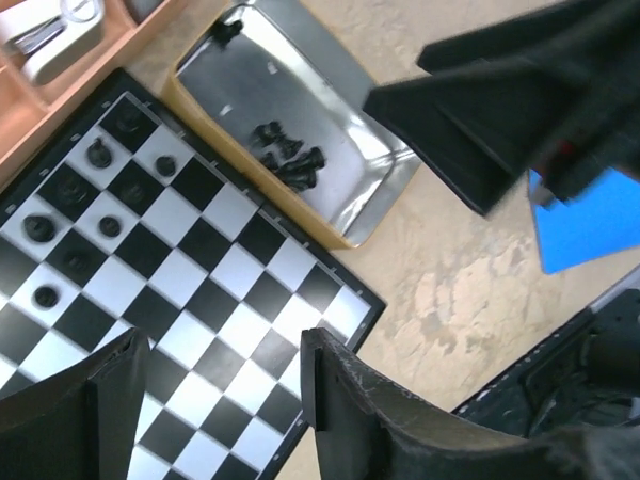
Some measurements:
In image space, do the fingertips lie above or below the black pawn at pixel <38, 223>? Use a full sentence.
In the photo, the fingertips are below the black pawn at pixel <38, 223>.
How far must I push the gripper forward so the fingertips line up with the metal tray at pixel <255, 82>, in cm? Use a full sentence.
The approach depth from the fingertips to the metal tray at pixel <255, 82> is about 27.2 cm.
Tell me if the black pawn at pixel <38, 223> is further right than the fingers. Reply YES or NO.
NO
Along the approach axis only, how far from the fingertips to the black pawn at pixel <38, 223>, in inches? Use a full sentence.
Projected onto the approach axis, the distance from the fingertips to the black pawn at pixel <38, 223> comes to 5.3 in.
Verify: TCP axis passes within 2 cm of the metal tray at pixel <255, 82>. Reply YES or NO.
NO
